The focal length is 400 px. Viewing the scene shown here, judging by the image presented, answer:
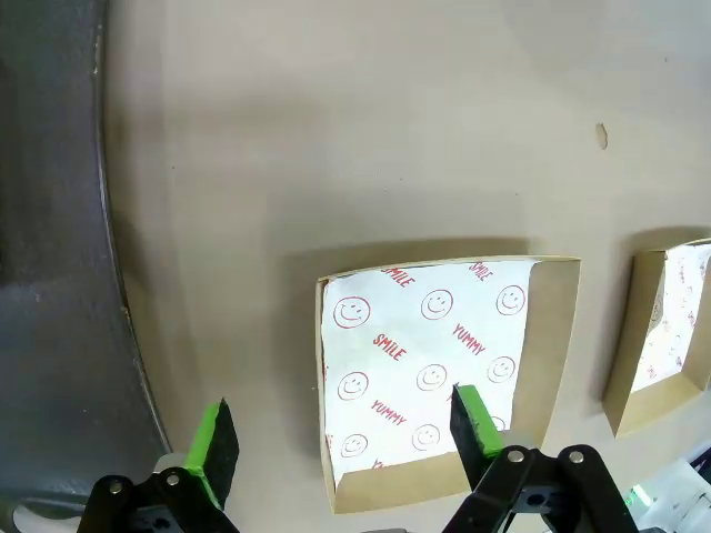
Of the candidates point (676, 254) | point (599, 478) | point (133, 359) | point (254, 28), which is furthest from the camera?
point (676, 254)

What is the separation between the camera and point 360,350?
199 millimetres

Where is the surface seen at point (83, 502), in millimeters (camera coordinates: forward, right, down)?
(205, -184, 159)

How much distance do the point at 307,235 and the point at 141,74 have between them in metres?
0.111

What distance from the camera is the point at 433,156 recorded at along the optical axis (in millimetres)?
188

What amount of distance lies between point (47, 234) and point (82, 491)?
17.5 cm

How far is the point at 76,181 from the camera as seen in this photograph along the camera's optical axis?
15.4 cm

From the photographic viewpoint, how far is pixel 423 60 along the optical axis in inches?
6.81

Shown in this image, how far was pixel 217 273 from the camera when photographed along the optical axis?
18.5cm

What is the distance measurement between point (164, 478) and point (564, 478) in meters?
0.103

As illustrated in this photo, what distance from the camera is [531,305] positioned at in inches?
8.28

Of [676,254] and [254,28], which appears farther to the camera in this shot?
[676,254]

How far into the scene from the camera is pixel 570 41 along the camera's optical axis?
181 millimetres

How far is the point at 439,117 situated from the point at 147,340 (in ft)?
0.606

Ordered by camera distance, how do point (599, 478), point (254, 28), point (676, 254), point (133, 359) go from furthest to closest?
point (676, 254), point (133, 359), point (254, 28), point (599, 478)

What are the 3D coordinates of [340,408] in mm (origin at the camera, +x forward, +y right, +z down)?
(207, -4, 71)

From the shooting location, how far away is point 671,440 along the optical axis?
0.324 metres

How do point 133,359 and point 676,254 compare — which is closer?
point 133,359

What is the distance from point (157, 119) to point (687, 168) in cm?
35.2

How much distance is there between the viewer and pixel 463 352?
0.213 meters

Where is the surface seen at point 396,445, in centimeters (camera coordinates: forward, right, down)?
(23.0, 2.9, 10.4)

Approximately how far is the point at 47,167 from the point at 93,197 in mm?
32

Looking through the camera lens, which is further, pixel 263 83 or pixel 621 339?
pixel 621 339
